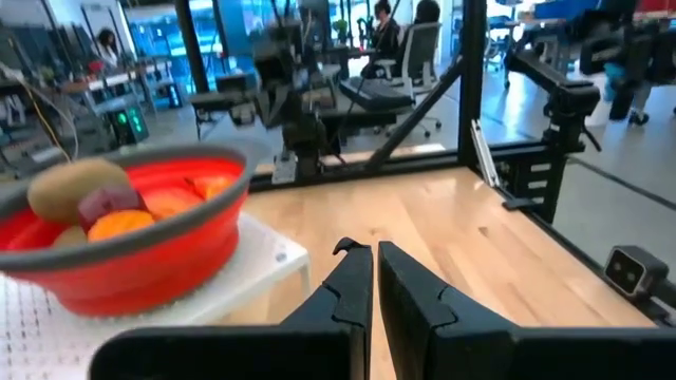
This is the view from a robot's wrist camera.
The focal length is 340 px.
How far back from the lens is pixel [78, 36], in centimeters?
I'd say 438.1 cm.

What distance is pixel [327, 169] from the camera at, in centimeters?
It's 79.2 cm away.

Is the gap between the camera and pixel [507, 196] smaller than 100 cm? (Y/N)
Y.

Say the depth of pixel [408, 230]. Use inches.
Somewhere near 22.4 in.

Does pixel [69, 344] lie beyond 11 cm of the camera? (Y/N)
Y.

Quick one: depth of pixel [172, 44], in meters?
Looks like 5.053 m.

